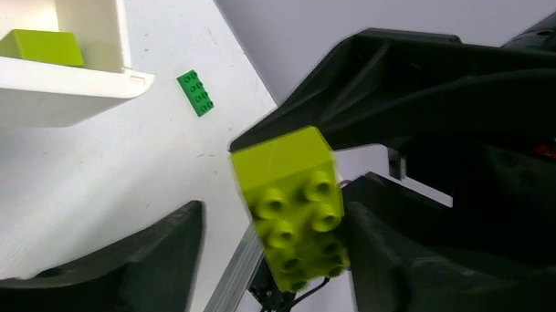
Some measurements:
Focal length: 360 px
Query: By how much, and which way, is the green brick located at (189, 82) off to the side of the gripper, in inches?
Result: 5.4 inches left.
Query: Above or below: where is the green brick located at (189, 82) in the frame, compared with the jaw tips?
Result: In the frame, the green brick located at (189, 82) is above the jaw tips.
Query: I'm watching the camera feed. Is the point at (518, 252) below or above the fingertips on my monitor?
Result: In the 2D image, the point at (518, 252) is below the fingertips.
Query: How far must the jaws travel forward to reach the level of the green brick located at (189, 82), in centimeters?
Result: Close to 34.7 centimeters.
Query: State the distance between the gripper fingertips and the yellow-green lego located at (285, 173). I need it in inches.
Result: About 1.6 inches straight-line.
